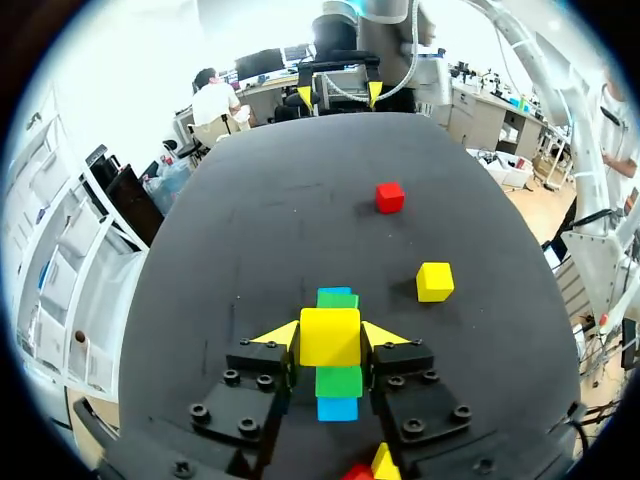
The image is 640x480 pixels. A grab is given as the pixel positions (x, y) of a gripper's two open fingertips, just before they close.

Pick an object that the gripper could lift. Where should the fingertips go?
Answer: [[411, 273], [451, 299]]

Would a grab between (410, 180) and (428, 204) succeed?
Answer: No

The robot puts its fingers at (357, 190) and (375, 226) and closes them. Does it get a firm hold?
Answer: No

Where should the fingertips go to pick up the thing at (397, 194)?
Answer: [[370, 205], [405, 200]]

